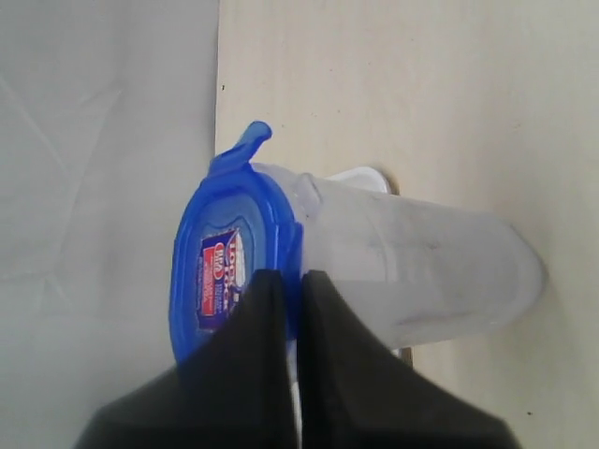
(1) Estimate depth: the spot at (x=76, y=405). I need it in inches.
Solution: Looks like 18.9 in.
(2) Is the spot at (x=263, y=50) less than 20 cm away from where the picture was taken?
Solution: no
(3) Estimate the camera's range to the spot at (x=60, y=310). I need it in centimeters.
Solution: Roughly 48.6 cm.
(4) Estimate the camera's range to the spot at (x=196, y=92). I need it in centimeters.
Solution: Approximately 61.6 cm.
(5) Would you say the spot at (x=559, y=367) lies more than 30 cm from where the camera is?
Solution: no
